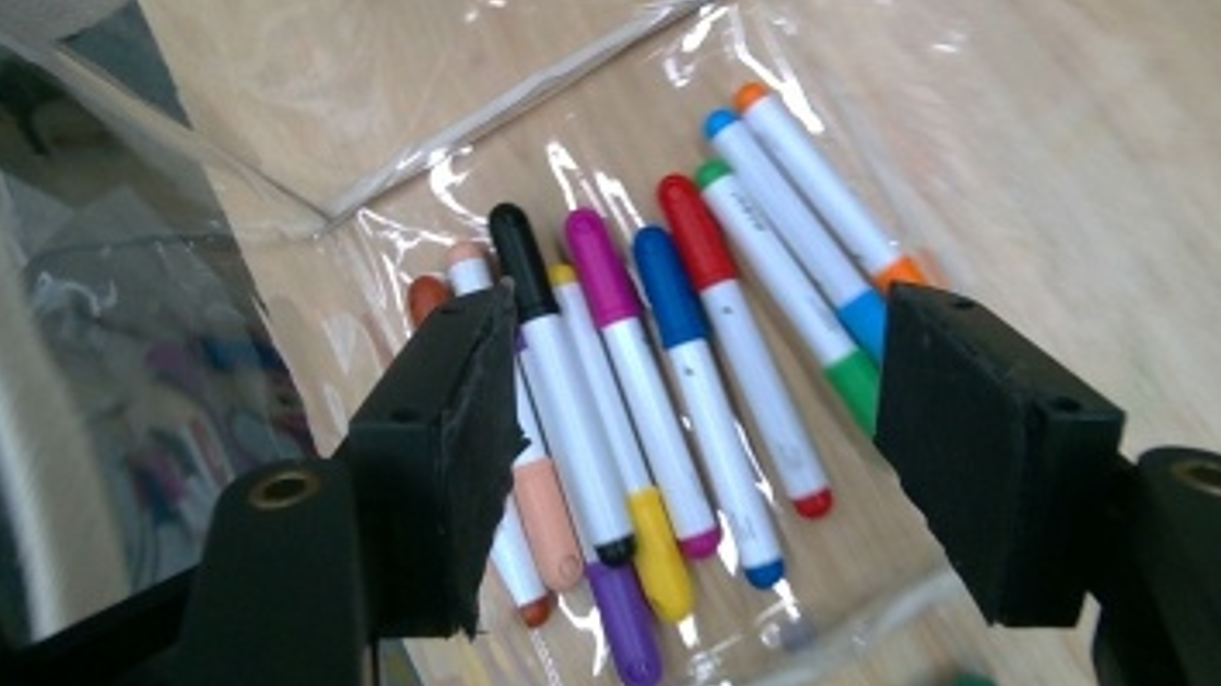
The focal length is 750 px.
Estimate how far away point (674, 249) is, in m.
0.281
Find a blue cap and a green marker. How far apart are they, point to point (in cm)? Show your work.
Blue cap: pixel (657, 253), depth ≈ 27.8 cm
Green marker: pixel (850, 367), depth ≈ 26.6 cm
Offset across the image ≈ 7.9 cm
Depth offset = 27.8 − 26.6 = 1.2 cm
Distance = √(offset across the image² + depth offset²) = √(7.9² + 1.2²) = 8.0 cm
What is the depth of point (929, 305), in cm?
9.4
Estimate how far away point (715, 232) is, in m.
0.282
